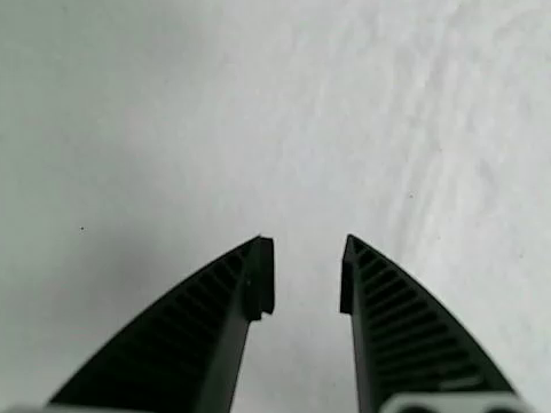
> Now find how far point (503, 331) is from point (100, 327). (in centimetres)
Roughly 17.5 cm.
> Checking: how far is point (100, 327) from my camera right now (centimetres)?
Roughly 24.2 cm.
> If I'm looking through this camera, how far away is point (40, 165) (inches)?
Roughly 8.9 in.
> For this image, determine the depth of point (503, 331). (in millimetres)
Roughly 212 mm.
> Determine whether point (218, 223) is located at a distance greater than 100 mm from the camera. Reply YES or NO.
YES.
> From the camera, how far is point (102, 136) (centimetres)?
Roughly 21.9 cm.
